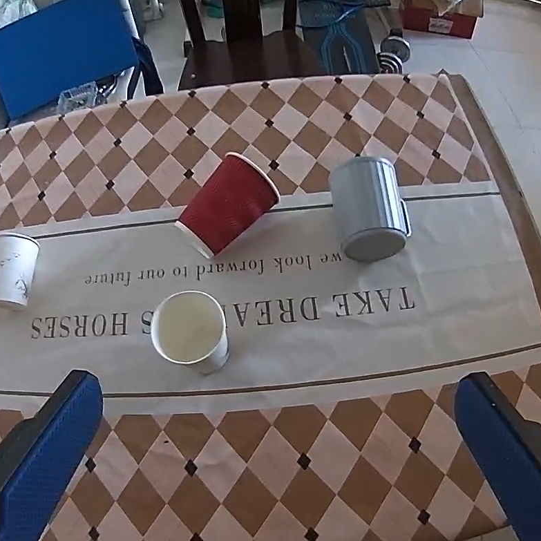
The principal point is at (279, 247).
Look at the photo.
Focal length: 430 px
**Determine the vector, in inches, from the camera's origin to the red cup, with components along x right, y down, z forward.**
(-1.8, -2.7, 19.4)

**Locate the grey mug in 3D relative to the camera. Output x, y, z in inches, where the axes are x right, y down, z forward.**
(4.1, -1.8, 18.3)

